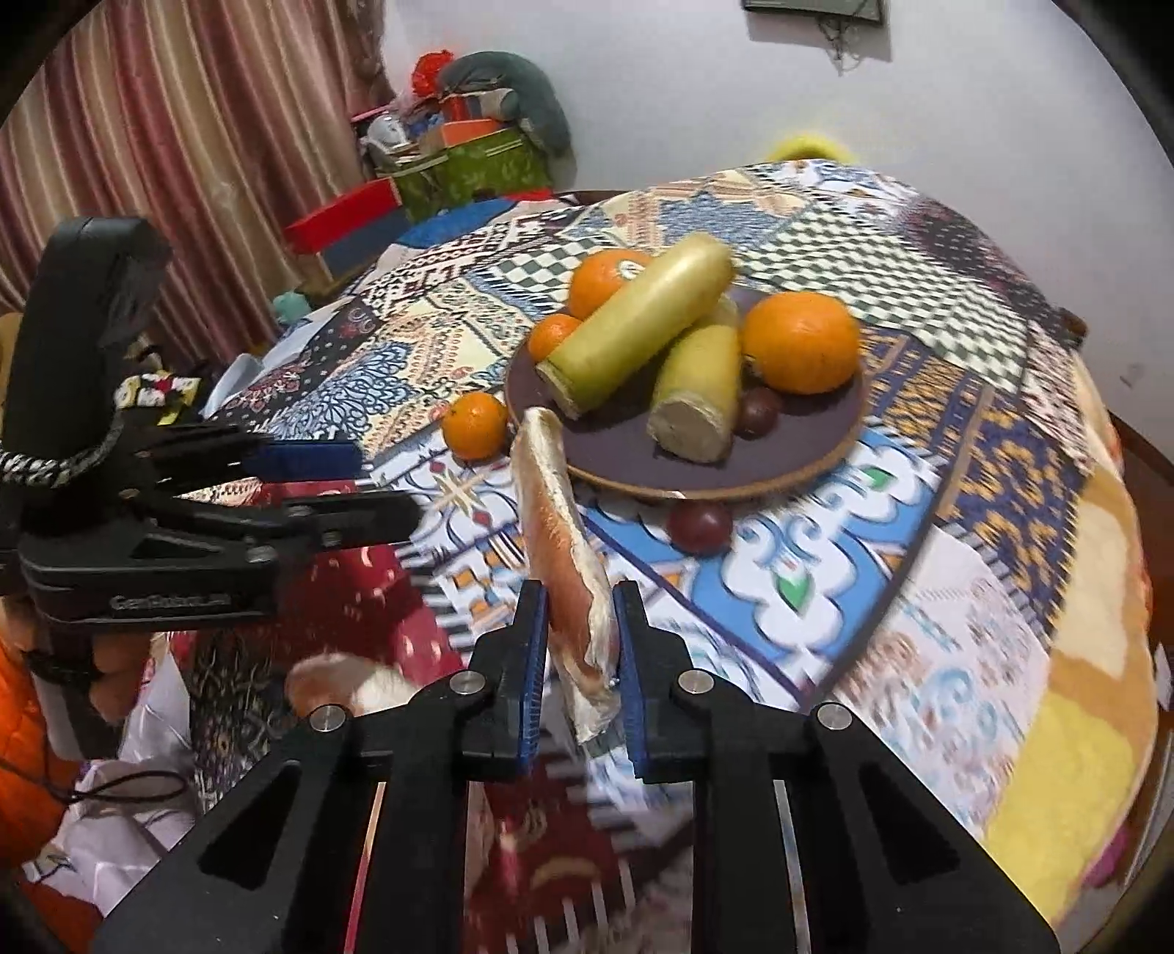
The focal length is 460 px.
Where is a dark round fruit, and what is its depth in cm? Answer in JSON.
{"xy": [698, 525], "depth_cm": 16.2}
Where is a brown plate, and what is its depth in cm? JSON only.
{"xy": [613, 452], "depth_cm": 20.4}
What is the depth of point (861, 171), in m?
0.391
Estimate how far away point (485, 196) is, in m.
1.047
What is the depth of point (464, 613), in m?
0.162
